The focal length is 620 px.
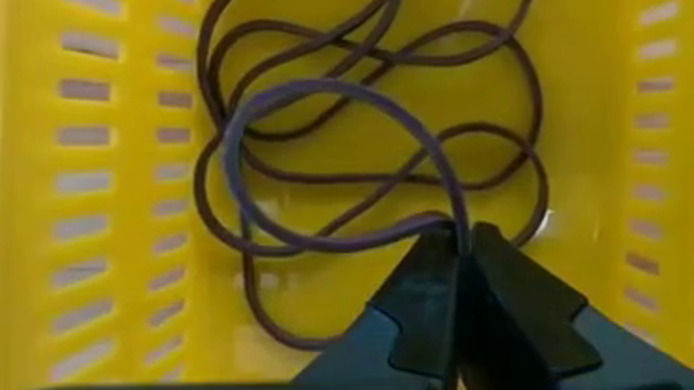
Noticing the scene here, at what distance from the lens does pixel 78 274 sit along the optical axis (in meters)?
0.10

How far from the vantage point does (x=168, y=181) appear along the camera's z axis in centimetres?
12.4

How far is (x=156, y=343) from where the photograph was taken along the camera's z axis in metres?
0.12

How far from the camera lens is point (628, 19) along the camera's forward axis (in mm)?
124

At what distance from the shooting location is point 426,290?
7.8 centimetres

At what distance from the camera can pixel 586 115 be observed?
0.13 meters

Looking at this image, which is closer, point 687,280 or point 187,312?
point 687,280

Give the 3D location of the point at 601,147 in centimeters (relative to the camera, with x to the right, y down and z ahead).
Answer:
(5.5, -1.0, 12.9)

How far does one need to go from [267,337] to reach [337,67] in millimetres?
61

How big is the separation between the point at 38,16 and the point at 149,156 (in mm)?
34

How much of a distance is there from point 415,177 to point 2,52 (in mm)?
78

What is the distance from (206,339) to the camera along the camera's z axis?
139 mm

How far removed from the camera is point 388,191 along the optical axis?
0.13 meters

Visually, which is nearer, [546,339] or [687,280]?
[546,339]

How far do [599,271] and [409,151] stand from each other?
49 millimetres

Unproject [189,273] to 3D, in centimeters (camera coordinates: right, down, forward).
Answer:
(-3.2, 1.6, 13.3)

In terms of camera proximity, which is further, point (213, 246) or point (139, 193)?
point (213, 246)

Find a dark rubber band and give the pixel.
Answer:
(329, 166)
